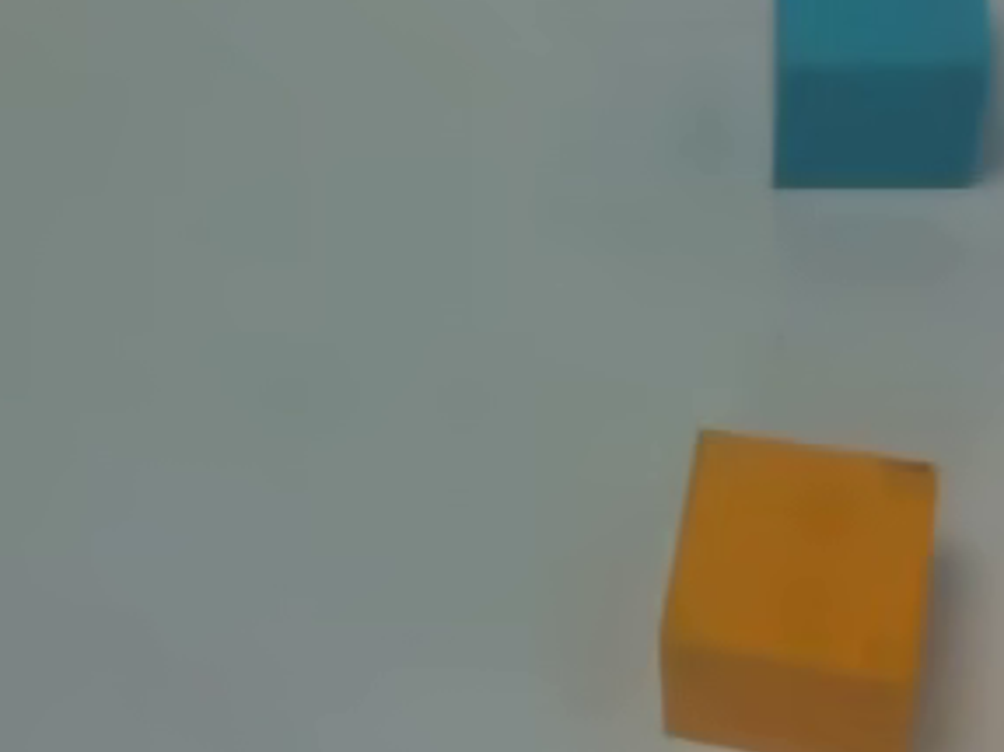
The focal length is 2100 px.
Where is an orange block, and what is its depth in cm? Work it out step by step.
Pixel: (806, 540)
Endpoints: (674, 586), (924, 622)
Apparent size = √((924 - 674)² + (622 - 586)²) = 253 px
Actual size ≈ 4.0 cm
Depth = focal length · actual size / apparent size = 2100 · 4.0 / 253 = 33.2 cm
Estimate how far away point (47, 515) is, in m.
0.423
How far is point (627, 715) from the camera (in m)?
0.377
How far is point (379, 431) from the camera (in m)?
0.422
